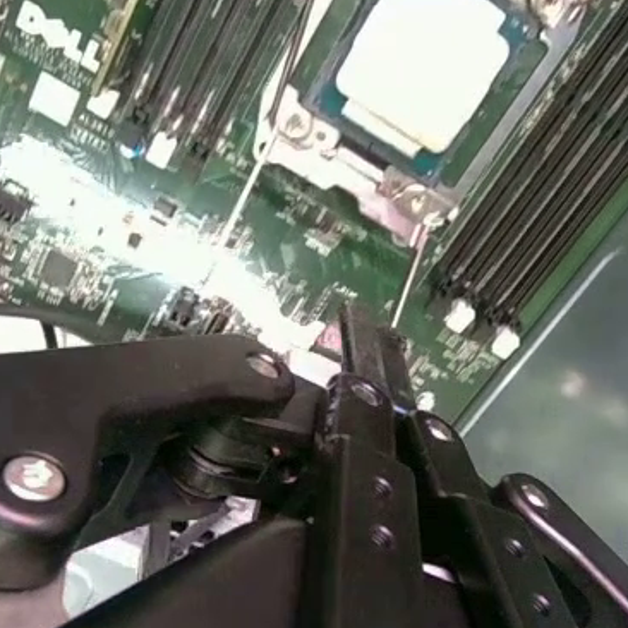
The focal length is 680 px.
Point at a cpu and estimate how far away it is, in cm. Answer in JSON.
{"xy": [428, 64], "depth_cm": 21.0}
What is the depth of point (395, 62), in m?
0.209
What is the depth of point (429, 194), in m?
0.231
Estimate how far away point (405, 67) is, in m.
0.210
